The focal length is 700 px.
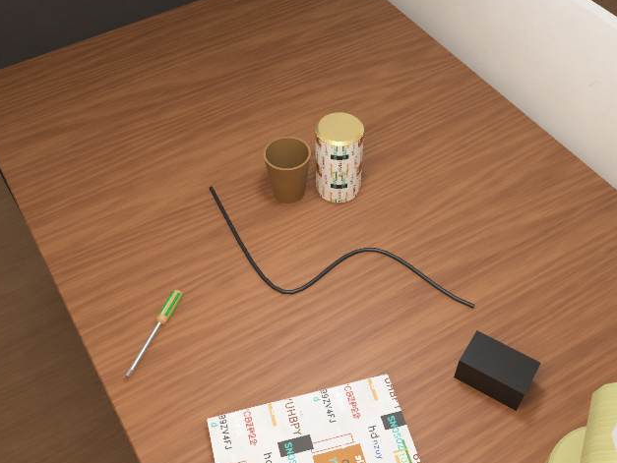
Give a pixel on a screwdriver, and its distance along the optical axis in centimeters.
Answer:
(160, 321), 88.9 centimeters

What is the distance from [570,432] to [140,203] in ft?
2.151

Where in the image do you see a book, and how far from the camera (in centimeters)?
(315, 462), 76.9 centimeters

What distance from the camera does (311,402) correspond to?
2.672ft

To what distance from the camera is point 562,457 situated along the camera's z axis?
0.746m

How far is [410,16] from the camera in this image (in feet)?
4.450

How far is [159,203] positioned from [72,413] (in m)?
0.677

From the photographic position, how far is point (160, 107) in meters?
1.168

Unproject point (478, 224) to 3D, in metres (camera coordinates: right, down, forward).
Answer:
(0.242, -0.010, 0.998)

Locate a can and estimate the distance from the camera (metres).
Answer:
(339, 156), 0.950 metres

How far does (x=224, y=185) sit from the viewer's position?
1.054m

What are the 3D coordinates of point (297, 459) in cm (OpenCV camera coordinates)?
(-1.2, 25.4, 77.1)

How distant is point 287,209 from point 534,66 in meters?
0.461

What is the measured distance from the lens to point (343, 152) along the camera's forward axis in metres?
0.945

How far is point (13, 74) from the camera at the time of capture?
1.231 meters

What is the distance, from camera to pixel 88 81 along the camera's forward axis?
3.987ft
